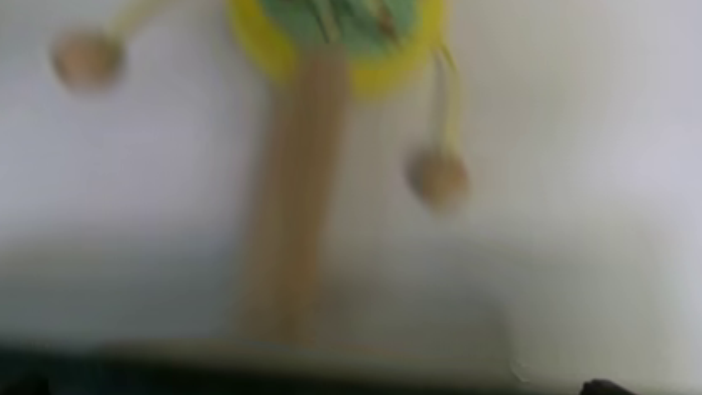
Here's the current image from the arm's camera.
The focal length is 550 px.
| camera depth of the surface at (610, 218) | 0.148 m |
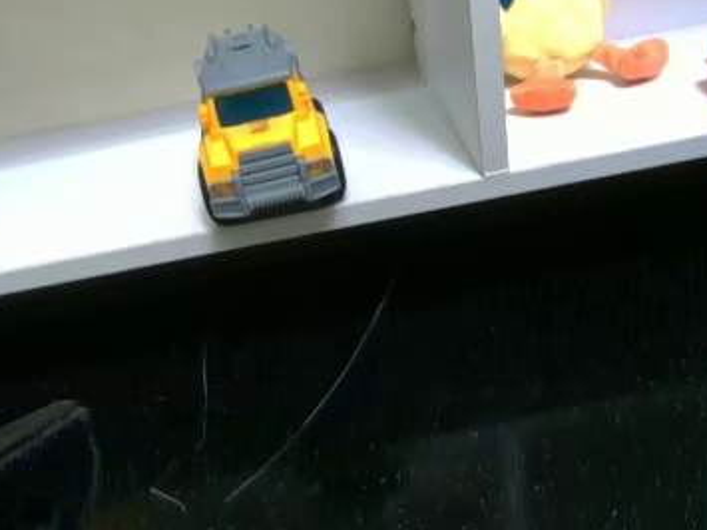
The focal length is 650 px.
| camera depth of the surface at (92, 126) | 0.456 m |
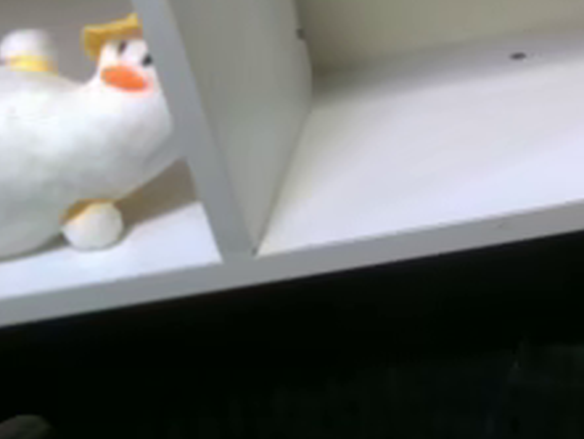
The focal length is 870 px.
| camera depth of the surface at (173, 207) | 0.371 m |
